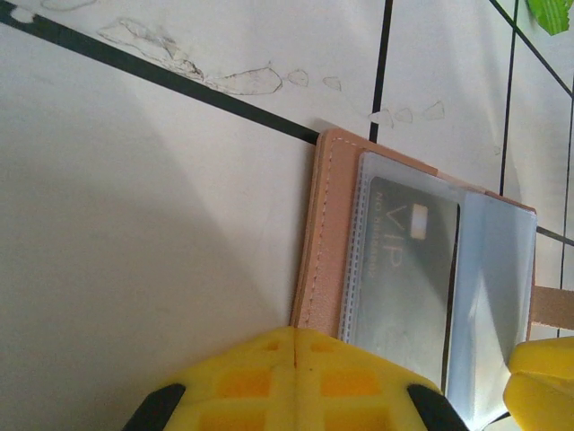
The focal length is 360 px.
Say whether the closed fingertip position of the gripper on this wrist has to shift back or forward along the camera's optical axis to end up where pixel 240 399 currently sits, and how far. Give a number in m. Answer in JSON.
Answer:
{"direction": "back", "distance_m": 0.033}

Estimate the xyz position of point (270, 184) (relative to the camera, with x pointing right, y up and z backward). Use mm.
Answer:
(-4, 9, -93)

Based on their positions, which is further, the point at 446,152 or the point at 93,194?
the point at 446,152

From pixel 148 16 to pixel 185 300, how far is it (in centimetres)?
6.2

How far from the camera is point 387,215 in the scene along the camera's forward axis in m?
0.107

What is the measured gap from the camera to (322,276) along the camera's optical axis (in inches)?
3.78

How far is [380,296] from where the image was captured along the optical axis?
10.5 centimetres

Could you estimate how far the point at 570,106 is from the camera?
0.241 metres

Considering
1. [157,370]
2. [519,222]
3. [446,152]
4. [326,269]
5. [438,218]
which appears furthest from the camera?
[519,222]

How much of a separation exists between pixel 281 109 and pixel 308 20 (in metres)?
0.029

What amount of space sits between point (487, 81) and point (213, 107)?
0.146 metres

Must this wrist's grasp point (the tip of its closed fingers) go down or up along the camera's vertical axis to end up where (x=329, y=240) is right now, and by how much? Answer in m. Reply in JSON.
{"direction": "up", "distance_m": 0.028}

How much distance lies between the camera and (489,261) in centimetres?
14.8

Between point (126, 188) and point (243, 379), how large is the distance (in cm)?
4.6

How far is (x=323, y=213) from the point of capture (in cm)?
9.6

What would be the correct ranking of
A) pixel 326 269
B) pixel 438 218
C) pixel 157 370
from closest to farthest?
pixel 157 370
pixel 326 269
pixel 438 218

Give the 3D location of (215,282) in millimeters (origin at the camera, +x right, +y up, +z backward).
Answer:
(-17, -15, -84)

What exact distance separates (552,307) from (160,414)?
0.204 metres

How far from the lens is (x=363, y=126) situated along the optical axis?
115mm

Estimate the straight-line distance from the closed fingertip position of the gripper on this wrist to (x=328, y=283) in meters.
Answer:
0.020

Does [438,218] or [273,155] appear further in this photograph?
[438,218]

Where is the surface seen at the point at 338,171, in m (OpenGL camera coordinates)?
(0.015, 0.013, -0.098)

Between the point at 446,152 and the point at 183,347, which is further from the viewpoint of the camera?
the point at 446,152

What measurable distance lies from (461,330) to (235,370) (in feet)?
0.333

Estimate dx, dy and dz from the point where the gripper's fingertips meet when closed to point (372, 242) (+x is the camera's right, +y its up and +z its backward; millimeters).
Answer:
(24, 27, -10)

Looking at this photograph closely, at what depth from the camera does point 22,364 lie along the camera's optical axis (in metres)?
0.062

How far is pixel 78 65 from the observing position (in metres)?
0.067
